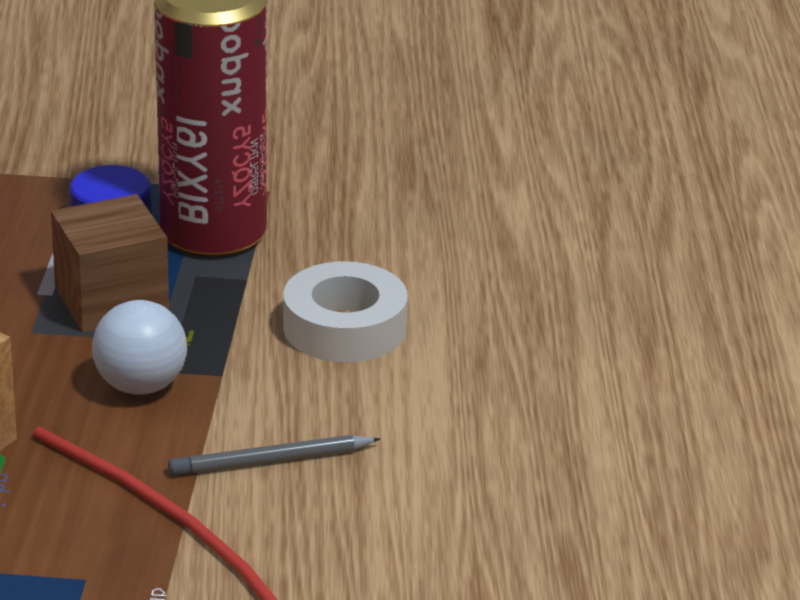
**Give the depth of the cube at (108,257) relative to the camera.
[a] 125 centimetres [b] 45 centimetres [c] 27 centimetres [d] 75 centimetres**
[a] 125 centimetres

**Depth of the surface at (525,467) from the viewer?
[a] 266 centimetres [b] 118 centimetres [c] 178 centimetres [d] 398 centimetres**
[b] 118 centimetres

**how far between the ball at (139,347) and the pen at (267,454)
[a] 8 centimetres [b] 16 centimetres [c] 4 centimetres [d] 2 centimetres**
[a] 8 centimetres

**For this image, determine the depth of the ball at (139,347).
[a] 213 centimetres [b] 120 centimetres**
[b] 120 centimetres

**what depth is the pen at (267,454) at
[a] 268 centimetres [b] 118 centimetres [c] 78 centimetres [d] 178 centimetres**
[b] 118 centimetres

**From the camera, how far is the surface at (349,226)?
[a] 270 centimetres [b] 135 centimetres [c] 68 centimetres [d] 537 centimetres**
[b] 135 centimetres

